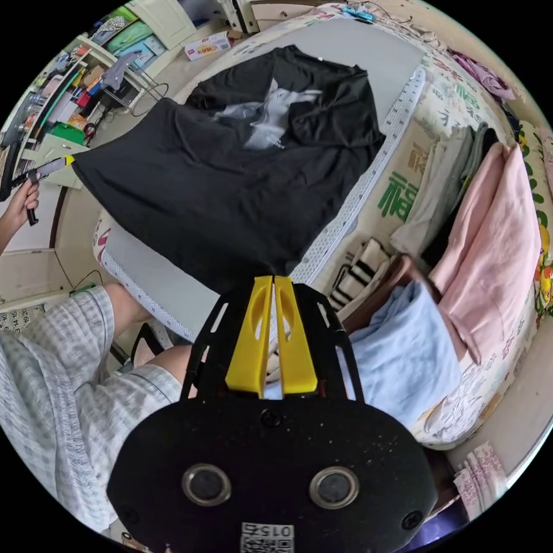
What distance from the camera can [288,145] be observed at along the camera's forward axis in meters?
0.28

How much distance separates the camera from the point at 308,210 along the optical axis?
28.8cm

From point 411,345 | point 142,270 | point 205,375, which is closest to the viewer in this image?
point 205,375

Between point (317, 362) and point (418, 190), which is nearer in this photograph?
point (317, 362)

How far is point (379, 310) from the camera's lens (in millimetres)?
251

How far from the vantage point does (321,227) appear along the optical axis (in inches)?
11.50

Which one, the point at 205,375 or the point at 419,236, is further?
the point at 419,236

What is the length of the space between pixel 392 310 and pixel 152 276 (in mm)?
470

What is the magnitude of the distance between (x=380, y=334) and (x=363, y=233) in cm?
17.8

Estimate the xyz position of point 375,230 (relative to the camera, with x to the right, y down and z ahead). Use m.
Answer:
(0.185, -0.087, 0.294)

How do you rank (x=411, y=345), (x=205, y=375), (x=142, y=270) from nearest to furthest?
(x=205, y=375) < (x=411, y=345) < (x=142, y=270)

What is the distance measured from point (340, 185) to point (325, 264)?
14.8cm

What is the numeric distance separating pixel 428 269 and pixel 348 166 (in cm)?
22.9

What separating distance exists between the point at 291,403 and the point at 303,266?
0.27m

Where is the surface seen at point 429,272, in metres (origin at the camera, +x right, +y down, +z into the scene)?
(0.248, -0.009, 0.222)

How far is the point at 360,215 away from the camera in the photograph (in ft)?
0.96

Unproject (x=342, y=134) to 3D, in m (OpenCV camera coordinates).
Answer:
(0.127, -0.273, 0.263)

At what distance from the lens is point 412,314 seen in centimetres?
20.5

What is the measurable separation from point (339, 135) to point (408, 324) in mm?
346

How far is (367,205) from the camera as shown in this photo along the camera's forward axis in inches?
11.46

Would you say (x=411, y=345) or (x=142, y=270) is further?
(x=142, y=270)

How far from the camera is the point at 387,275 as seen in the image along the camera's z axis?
26.0 centimetres

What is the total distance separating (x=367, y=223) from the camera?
29.4 centimetres
